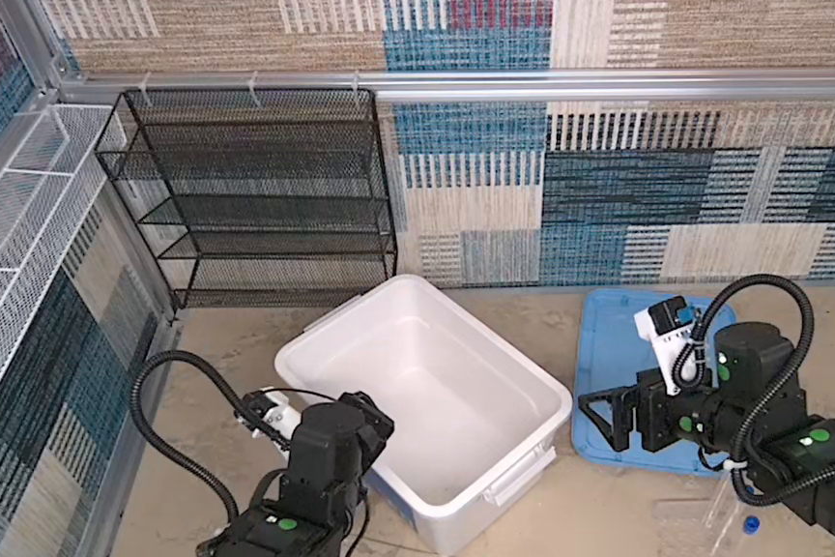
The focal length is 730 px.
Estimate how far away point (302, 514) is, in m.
0.653
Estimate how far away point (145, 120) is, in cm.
97.2
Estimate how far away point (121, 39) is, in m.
0.922
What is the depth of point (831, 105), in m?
1.036
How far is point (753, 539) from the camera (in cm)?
79.7
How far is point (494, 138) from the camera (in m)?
1.063
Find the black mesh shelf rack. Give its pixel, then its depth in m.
(215, 180), 1.106 m
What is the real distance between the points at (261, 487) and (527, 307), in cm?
67.1
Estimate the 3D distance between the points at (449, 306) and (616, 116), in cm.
36.6
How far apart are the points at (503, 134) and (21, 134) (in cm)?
61.1
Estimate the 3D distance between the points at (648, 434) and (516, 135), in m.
0.535
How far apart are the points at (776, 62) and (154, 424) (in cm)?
100.9
